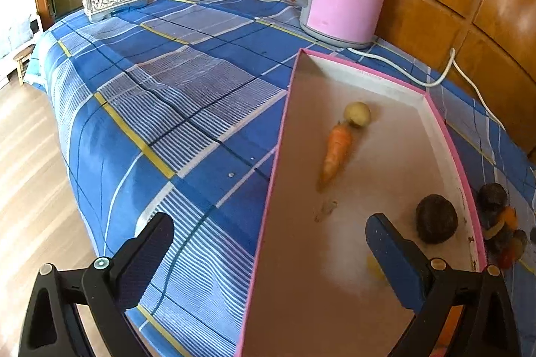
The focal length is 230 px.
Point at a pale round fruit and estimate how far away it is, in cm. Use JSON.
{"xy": [357, 112], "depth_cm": 20.9}
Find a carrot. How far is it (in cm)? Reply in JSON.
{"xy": [336, 153], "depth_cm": 17.6}
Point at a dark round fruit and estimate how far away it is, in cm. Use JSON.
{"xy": [436, 218], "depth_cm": 13.8}
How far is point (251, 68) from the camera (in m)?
0.274
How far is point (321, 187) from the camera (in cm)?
17.0
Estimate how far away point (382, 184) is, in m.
0.180
